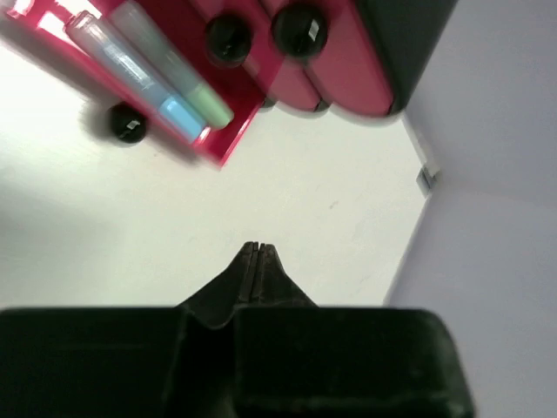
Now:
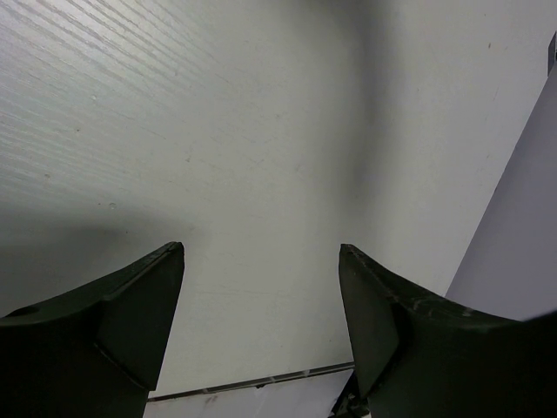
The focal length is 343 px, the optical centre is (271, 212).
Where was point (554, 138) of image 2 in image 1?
[436, 251]
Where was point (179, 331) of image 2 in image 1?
out of view
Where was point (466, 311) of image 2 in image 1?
on the gripper
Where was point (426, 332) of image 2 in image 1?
on the gripper
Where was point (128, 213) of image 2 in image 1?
out of view
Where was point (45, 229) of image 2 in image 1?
out of view
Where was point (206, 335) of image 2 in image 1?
out of view
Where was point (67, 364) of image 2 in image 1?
on the gripper
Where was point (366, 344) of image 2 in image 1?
on the gripper
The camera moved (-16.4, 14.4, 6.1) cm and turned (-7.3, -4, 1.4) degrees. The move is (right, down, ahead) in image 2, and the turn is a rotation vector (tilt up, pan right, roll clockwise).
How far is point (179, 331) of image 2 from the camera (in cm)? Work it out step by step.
In image 1: out of view, so can't triangulate
Depth: about 24.7 cm
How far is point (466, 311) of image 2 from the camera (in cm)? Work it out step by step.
In image 1: it moves with the camera, so can't triangulate
Depth: about 7.5 cm
